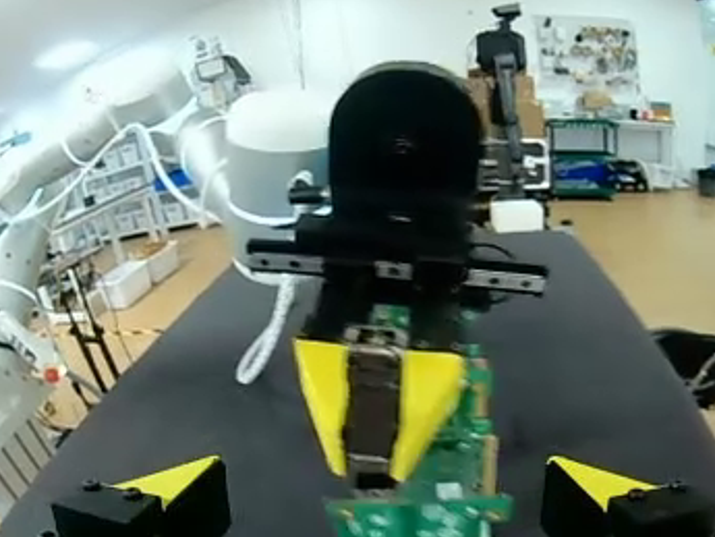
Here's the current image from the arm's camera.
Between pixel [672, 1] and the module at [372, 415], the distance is 17.0 feet.
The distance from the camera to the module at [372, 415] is 0.4 feet.
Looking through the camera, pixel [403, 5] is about 12.1 feet away.
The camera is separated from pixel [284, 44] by 13.3 feet.
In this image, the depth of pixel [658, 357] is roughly 1.3 feet.
